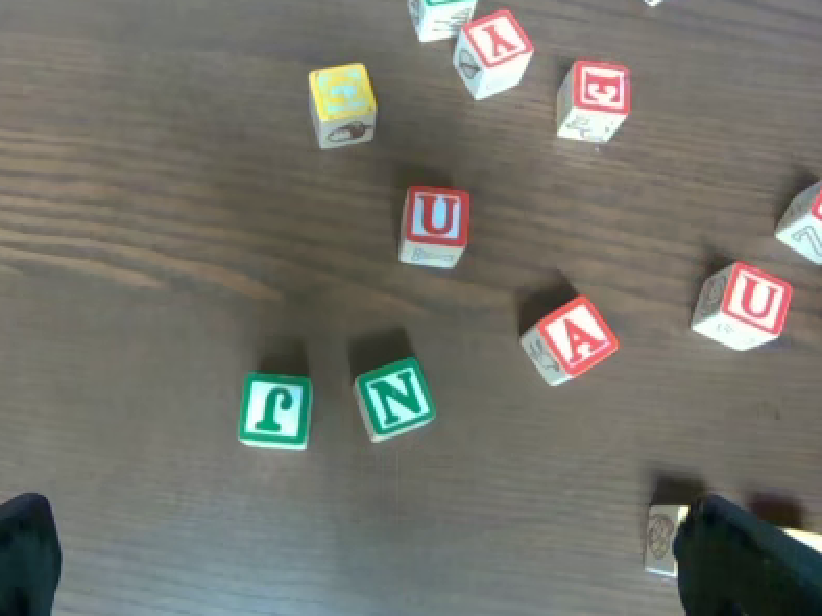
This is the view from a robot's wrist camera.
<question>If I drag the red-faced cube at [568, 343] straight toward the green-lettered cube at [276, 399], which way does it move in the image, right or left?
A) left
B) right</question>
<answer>A</answer>
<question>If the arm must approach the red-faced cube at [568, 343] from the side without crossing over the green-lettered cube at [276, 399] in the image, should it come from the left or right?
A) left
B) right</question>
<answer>B</answer>
